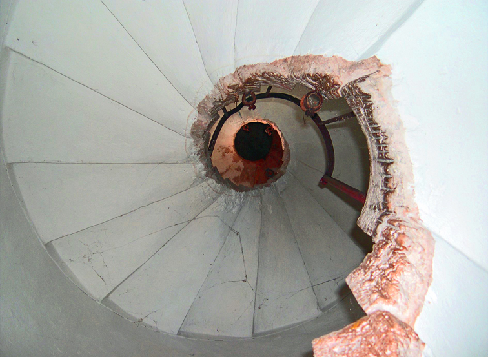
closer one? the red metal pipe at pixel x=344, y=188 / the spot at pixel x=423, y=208 spot at pixel x=423, y=208
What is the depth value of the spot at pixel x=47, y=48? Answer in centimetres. 105.7
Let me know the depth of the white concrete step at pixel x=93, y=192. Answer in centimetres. 130.9
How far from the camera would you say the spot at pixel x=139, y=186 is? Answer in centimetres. 141.4
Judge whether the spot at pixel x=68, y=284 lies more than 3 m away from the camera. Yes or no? No.
